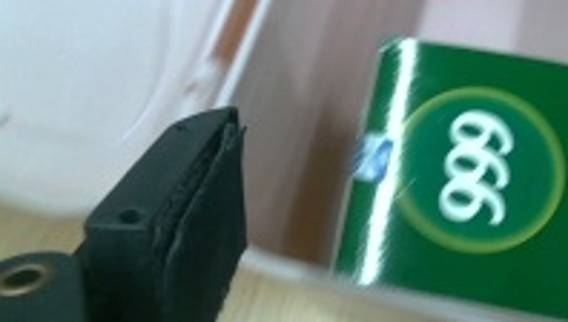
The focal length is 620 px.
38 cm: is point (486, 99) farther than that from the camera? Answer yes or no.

no

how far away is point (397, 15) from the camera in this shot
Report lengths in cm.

Looks like 33.5 cm.

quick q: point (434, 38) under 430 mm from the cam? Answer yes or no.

yes

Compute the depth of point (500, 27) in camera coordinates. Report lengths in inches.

It's about 13.0 in away.

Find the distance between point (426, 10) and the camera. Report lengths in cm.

It's 33.9 cm away.

